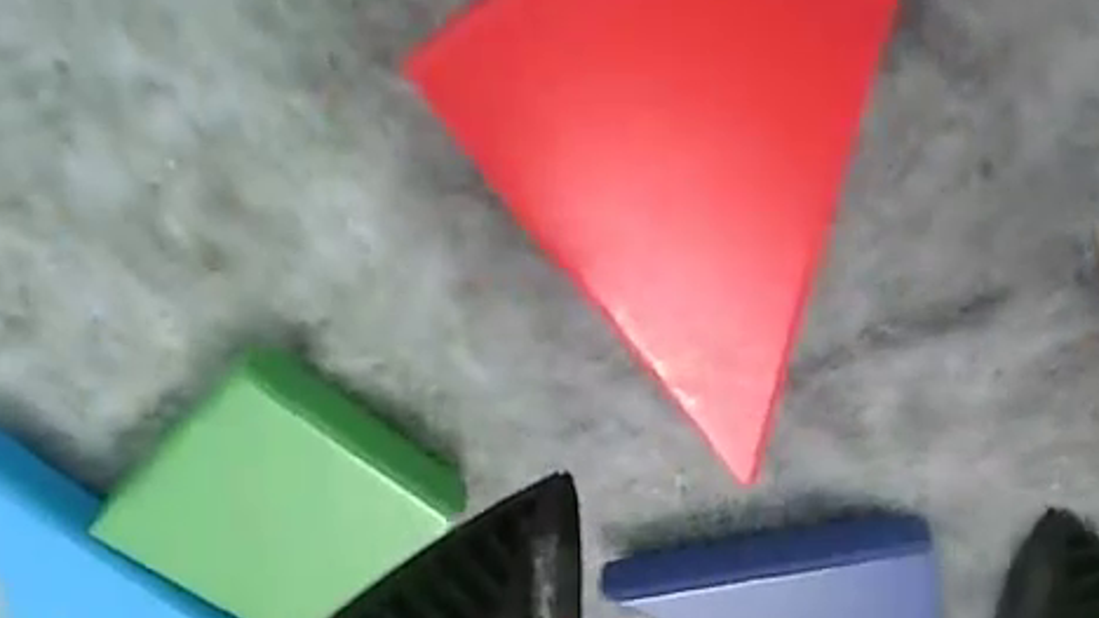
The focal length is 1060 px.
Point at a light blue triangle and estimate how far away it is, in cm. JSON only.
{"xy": [27, 541], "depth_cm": 14.2}
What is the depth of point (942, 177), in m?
0.128
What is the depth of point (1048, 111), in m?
0.125
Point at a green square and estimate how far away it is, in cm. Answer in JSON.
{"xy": [268, 496], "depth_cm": 14.0}
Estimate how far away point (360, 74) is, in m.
0.119
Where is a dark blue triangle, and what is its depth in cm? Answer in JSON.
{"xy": [790, 600], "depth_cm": 15.7}
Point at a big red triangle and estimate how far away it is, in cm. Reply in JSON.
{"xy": [696, 135], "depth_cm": 11.7}
